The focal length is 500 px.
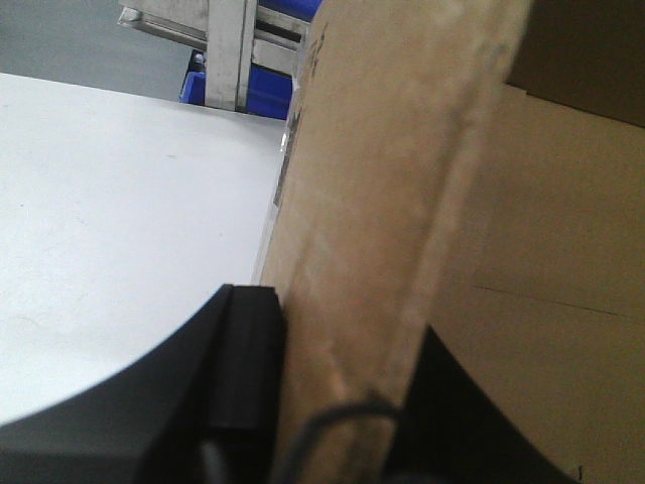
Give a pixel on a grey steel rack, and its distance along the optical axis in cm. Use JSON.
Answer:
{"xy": [227, 45], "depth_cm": 73.3}

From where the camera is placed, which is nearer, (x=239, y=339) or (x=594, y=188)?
(x=239, y=339)

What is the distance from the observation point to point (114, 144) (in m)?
0.70

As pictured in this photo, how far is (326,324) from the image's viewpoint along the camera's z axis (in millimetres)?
77

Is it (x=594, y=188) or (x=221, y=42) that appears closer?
(x=594, y=188)

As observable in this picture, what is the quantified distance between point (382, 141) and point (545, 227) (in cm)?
30.3

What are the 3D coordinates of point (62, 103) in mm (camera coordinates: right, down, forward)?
(-365, -174, 738)

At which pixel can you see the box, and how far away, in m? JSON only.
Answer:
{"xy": [383, 183], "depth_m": 0.072}

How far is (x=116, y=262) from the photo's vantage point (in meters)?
0.57

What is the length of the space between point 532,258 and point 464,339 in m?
0.07

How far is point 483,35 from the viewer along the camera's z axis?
5.5 centimetres

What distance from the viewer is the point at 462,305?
0.34 metres

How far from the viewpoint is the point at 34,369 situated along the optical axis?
0.47 metres

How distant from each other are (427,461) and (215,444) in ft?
0.10

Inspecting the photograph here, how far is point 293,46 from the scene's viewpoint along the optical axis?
0.76m

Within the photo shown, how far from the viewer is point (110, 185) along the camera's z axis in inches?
25.61

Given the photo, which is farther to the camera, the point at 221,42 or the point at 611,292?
the point at 221,42

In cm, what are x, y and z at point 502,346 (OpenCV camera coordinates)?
(13.0, 8.5, 33.9)

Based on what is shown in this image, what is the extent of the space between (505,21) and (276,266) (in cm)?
10.5
